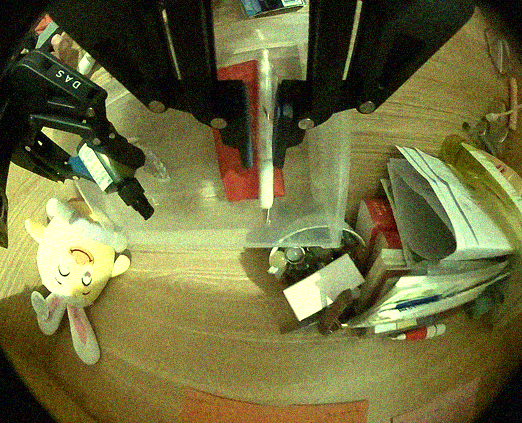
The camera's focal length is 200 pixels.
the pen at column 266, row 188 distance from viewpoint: 16cm.
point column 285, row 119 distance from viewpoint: 8cm.
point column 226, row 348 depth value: 20cm.
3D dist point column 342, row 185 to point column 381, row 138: 10cm.
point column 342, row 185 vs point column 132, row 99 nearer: Point column 342, row 185.
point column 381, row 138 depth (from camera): 16cm.
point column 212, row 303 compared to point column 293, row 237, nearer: Point column 293, row 237.
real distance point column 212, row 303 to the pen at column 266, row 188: 19cm.
